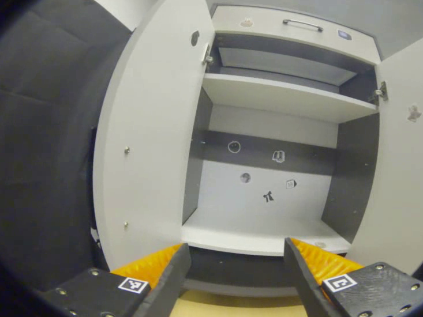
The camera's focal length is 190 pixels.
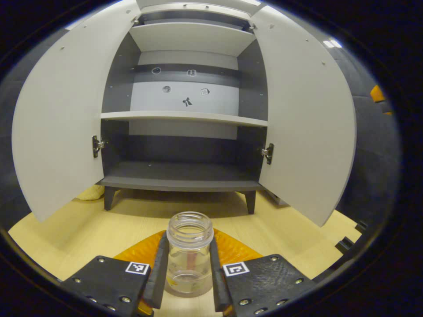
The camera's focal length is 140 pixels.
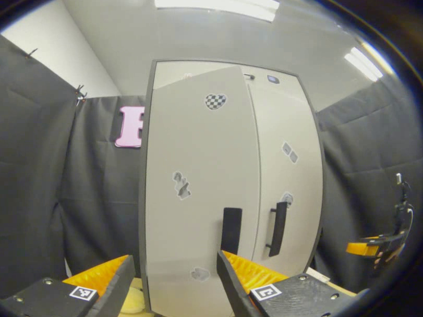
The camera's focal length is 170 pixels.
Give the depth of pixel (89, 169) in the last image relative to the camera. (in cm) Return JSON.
{"value_cm": 76.3}
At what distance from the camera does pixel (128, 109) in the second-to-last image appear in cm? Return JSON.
{"value_cm": 50.7}
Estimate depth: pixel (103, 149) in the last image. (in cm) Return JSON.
{"value_cm": 83.3}
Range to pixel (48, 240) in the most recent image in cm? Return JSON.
{"value_cm": 42.6}
